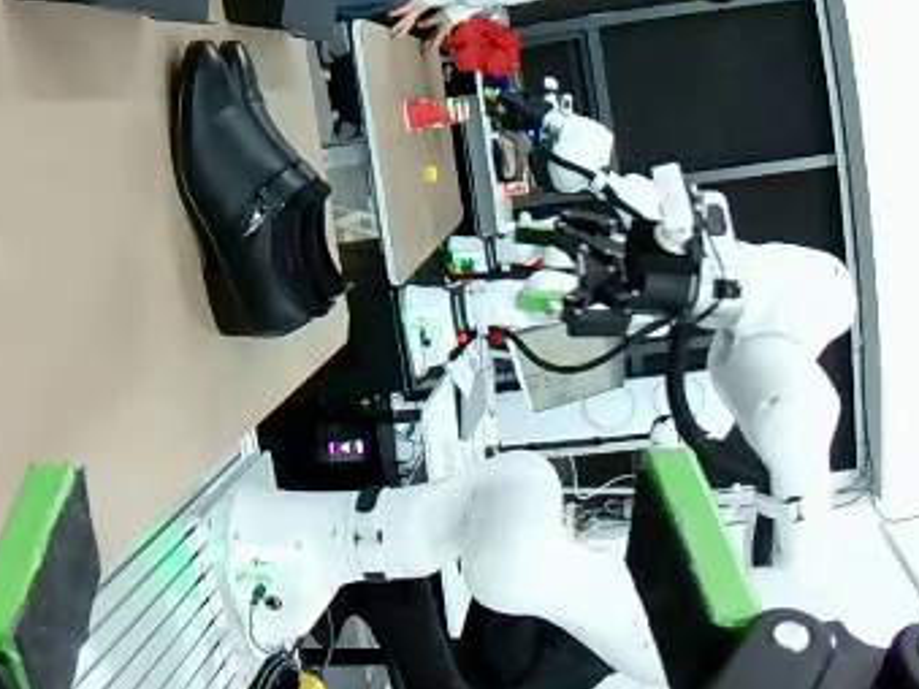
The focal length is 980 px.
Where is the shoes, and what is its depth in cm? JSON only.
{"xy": [250, 196], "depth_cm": 83.9}
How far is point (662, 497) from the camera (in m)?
0.145
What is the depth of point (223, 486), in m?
1.154
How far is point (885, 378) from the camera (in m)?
4.185
